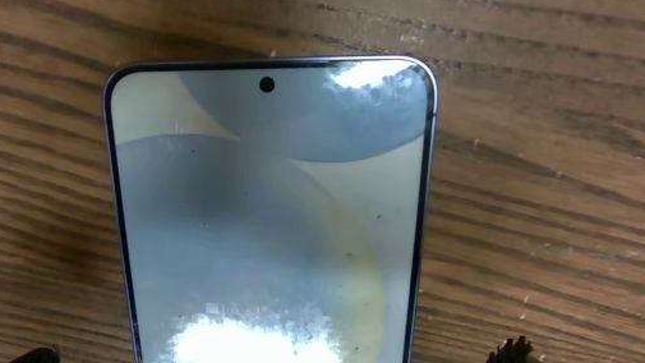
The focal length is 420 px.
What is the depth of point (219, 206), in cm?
11.0
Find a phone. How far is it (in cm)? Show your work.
Position in the image: (270, 148)
Edges: (123, 255), (420, 255)
Span in pixels = 420 - 123 = 297 px
True span ≈ 8.1 cm
Distance from the camera = focal length × true span / span in pixels = 420 × 8.1 / 297 = 11.5 cm
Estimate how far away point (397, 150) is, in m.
0.103
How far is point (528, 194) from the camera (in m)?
0.107
